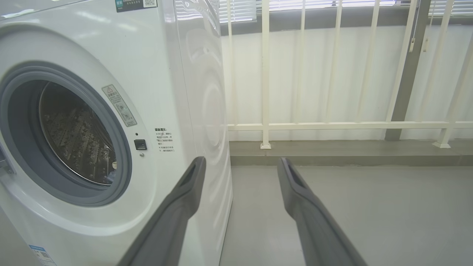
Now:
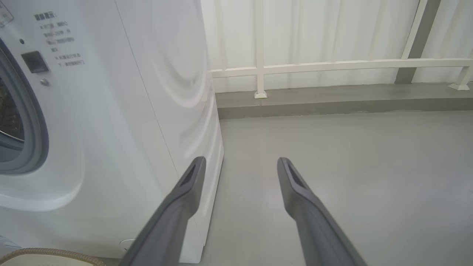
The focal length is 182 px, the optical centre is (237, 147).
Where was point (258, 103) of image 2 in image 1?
[263, 154]
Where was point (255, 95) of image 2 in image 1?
[261, 146]
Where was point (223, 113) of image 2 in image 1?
[234, 160]
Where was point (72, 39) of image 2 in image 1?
[171, 140]
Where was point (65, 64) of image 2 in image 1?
[163, 150]
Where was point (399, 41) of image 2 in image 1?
[382, 107]
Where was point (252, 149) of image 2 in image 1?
[258, 194]
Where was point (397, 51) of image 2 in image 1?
[381, 115]
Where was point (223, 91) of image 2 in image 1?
[234, 140]
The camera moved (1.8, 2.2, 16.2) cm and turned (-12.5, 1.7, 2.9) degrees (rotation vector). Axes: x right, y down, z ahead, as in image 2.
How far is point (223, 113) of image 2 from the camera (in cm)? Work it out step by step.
In image 1: (234, 160)
Lens distortion: small
Corrected for the turn = (234, 160) rotated by (12.5, -1.7, -2.9) degrees = (228, 120)
Disparity in y = 120 − 113 = 7 px, too small to triangulate
Depth by eye ≈ 105.9 cm
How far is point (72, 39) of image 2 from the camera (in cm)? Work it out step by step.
In image 1: (171, 140)
Lens distortion: too large to triangulate
Depth by eye ≈ 15.9 cm
